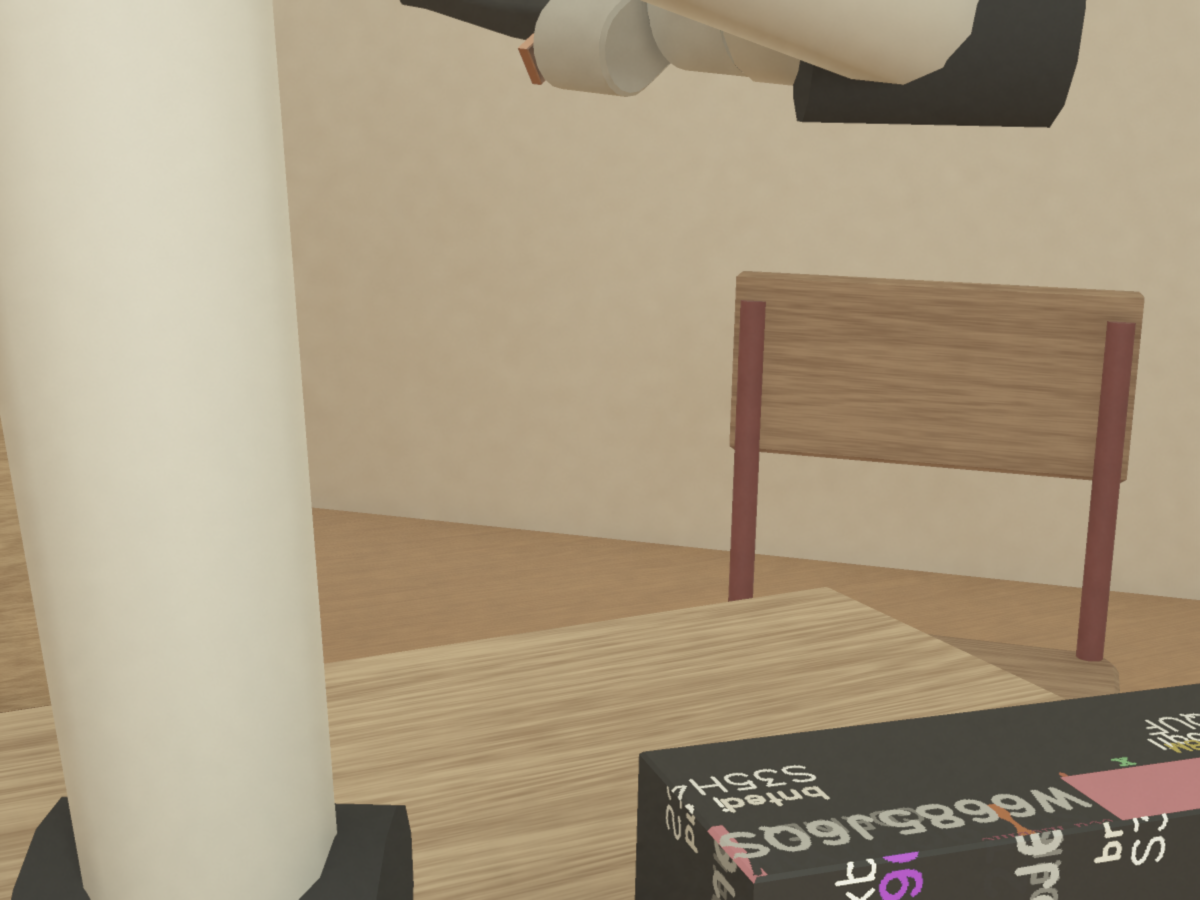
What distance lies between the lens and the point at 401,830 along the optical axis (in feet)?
1.379

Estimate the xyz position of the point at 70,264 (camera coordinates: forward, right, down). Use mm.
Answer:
(289, -99, -35)

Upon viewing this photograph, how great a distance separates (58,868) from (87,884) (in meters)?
0.013

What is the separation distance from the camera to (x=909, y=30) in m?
0.495

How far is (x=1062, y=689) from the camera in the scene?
155.7cm

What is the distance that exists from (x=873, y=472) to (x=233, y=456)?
3.274 meters

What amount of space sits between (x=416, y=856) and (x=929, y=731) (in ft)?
1.260

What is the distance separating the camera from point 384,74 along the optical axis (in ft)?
12.021

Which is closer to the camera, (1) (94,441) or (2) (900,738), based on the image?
(1) (94,441)

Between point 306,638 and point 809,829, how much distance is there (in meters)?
0.129

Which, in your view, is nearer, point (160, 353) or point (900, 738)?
point (160, 353)

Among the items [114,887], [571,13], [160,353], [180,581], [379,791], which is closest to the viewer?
[160,353]

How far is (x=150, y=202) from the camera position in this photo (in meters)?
0.286

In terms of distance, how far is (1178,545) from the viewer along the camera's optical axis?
3.352 metres

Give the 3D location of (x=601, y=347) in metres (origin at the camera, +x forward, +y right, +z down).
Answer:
(3.645, 0.004, -0.241)

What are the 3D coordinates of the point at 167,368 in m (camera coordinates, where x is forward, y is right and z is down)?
(0.301, -0.084, -0.016)

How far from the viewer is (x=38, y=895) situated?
1.239ft

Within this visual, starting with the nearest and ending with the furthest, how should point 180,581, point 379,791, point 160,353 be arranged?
point 160,353
point 180,581
point 379,791

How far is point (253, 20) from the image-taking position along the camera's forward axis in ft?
0.955

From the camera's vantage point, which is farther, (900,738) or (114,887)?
(114,887)

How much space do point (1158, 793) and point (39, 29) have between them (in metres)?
0.255

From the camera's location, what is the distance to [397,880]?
0.415m

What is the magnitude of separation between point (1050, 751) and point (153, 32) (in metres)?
0.228
